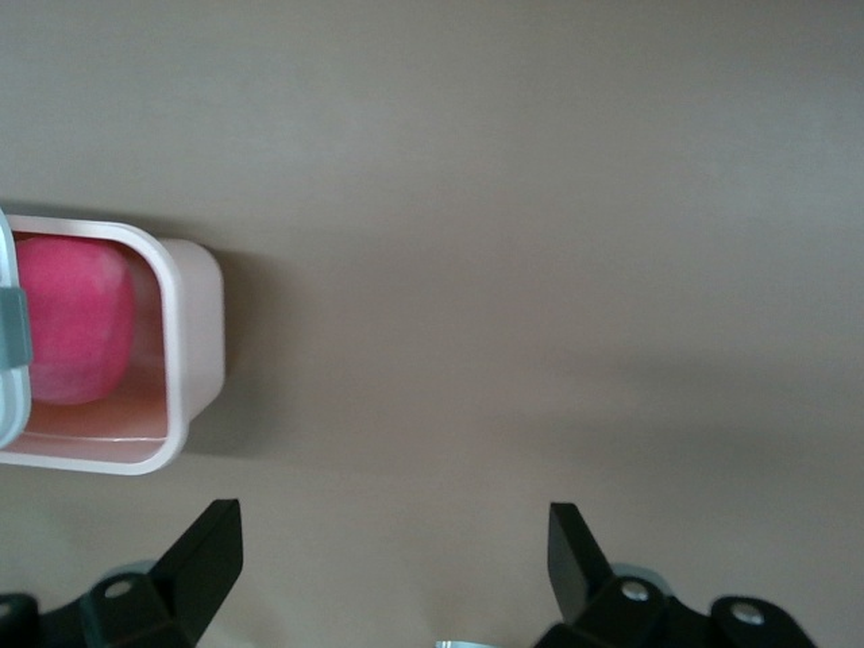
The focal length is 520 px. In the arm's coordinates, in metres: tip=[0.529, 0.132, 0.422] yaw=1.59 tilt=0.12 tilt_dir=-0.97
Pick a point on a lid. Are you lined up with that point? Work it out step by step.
Lid: pixel (16, 350)
Spot straight below the gripper: (458, 311)
Offset right in the image ≈ -0.357 m
Offset up in the image ≈ -0.003 m
Image right, in the arm's axes = (cos(yaw), sin(yaw)) = (cos(1.59), sin(1.59)) = (-0.019, 1.000)
Image up, in the arm's axes = (-sin(yaw), cos(yaw)) = (-1.000, -0.019)
Move = offset right × image right + offset up × image up = -0.357 × (-0.019, 1.000) + (-0.003) × (-1.000, -0.019) = (0.010, -0.357) m
Target = tip + move = (0.529, 0.132) + (0.010, -0.357) = (0.539, -0.225) m
Distance to move = √(0.010² + (-0.357)²) = 0.357 m
Lined up (within 0.02 m)? 0.357 ≥ 0.02, so no
